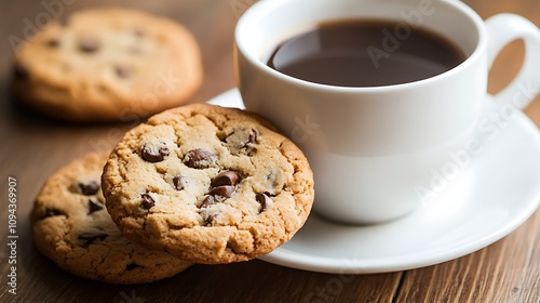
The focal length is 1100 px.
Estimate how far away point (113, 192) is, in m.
0.354
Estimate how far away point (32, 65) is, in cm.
48.5
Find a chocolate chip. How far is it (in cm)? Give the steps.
Position in the image: (200, 158)
Edge pixels: (184, 159), (216, 158)
Size in pixels = √((216 - 184)² + (159 - 158)²) = 32 px
True size ≈ 1.1 cm
Depth = focal length · true size / size in pixels = 1100 · 1.1 / 32 = 37.8 cm
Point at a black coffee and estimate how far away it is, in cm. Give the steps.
Position in the image: (365, 53)
Edge pixels: (270, 57), (462, 53)
Size in pixels = √((462 - 270)² + (57 - 53)²) = 192 px
True size ≈ 7.0 cm
Depth = focal length · true size / size in pixels = 1100 · 7.0 / 192 = 40.1 cm
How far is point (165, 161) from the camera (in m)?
0.366
